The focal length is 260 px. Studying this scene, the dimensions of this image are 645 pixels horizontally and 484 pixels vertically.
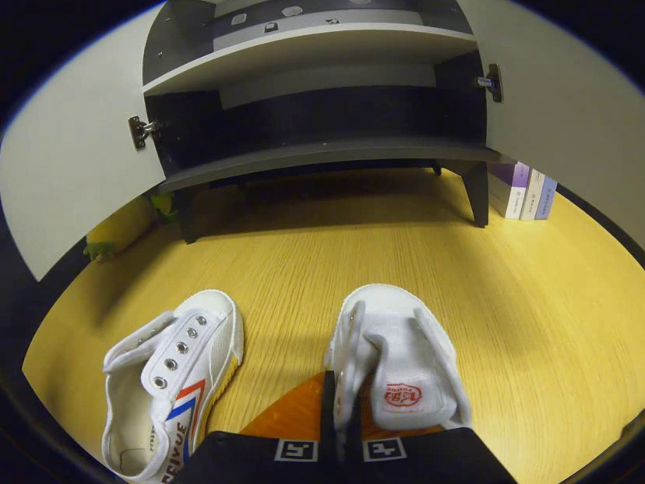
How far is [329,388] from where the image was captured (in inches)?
4.25

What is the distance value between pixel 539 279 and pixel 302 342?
0.893ft

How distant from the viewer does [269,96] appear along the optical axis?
1.441 feet

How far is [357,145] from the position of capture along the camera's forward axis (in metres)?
0.287

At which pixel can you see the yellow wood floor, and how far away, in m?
(523, 304), 0.183 m

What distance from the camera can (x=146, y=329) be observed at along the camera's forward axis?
147mm

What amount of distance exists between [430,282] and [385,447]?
20.8cm

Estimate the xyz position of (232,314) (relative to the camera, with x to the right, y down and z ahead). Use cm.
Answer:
(-8.2, 7.2, 20.5)

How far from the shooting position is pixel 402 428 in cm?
6.9

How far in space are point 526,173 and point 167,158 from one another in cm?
55.8

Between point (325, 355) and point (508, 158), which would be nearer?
point (325, 355)

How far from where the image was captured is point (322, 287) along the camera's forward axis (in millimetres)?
258

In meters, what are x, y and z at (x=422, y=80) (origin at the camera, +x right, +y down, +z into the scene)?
(0.189, -0.375, 0.373)

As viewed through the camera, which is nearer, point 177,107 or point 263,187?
point 177,107

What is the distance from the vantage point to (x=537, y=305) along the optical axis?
176 mm

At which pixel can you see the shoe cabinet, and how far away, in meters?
(321, 148), 0.296 meters

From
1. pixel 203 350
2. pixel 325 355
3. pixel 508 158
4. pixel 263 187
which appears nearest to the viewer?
pixel 203 350

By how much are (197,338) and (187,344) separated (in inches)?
0.42

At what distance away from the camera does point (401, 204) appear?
15.71 inches
